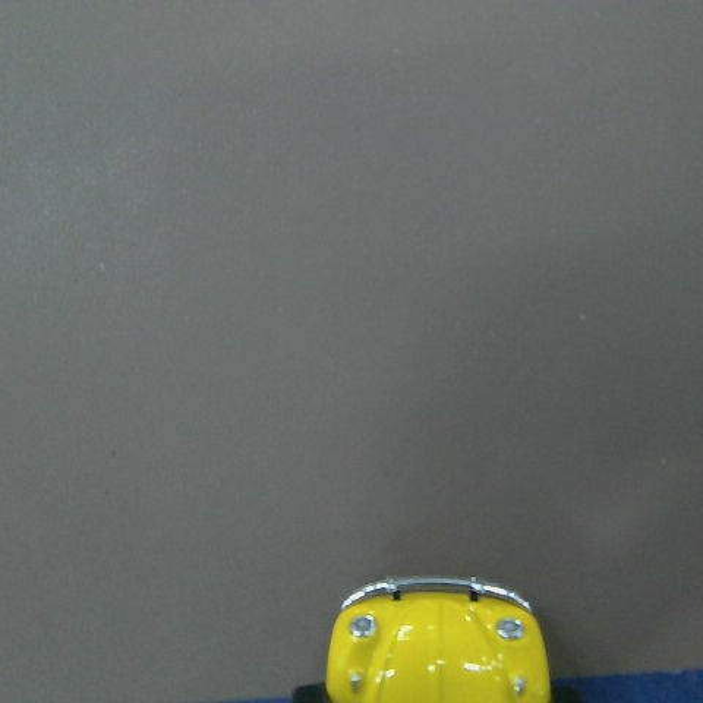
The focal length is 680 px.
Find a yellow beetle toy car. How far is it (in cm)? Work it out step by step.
Location: (418, 637)
Endpoints: (331, 640), (542, 640)
Size in the image = 542 - 331 = 211 px
True size ~ 4.4 cm
Distance = focal length * true size / size in the image = 680 * 4.4 / 211 = 14.2 cm
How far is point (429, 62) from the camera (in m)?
0.19
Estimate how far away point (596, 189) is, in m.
0.19
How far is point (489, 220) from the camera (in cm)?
18.6
